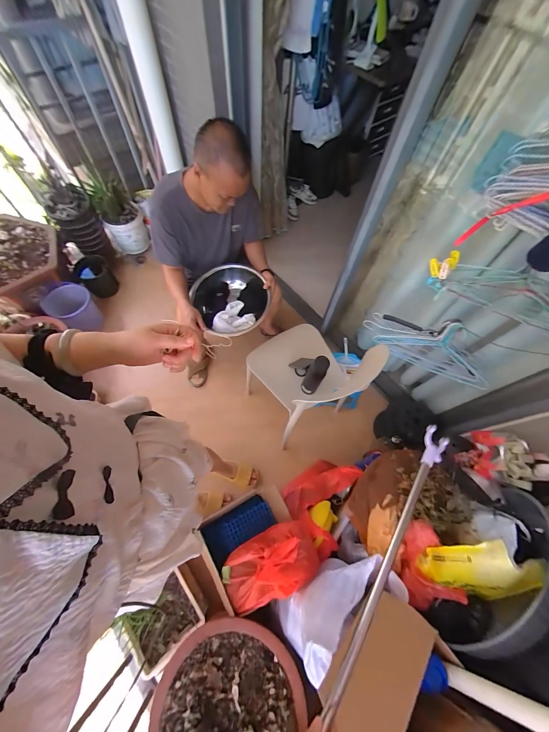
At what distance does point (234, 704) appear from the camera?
710mm

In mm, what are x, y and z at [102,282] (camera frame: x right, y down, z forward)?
(-980, -474, 1518)

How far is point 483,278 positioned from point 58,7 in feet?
5.998

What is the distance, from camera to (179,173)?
94.9cm

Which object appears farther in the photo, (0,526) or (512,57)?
(512,57)

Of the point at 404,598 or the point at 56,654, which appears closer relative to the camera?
the point at 56,654

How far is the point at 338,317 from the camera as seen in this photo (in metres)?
1.433

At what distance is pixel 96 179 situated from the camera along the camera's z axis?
1.479 metres

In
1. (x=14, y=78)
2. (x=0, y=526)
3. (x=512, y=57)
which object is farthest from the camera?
(x=14, y=78)

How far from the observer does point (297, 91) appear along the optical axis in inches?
57.48

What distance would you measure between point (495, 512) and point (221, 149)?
1.299 m

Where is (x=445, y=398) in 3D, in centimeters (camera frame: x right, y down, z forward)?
(81.0, 15.5, 126.3)

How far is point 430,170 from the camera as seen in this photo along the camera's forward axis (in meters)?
0.818

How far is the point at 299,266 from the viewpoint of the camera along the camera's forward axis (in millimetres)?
1780

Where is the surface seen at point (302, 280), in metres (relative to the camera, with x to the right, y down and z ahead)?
(0.191, -0.583, 1.817)

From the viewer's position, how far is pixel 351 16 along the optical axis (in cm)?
140.0

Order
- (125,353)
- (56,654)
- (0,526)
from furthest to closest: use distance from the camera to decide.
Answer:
(125,353) → (56,654) → (0,526)

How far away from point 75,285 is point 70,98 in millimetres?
930

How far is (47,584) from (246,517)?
0.929 meters

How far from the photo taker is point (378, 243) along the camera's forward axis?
44.44 inches

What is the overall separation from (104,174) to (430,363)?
2.021m

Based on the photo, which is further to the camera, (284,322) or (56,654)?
(284,322)

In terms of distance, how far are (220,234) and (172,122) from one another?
0.781 m
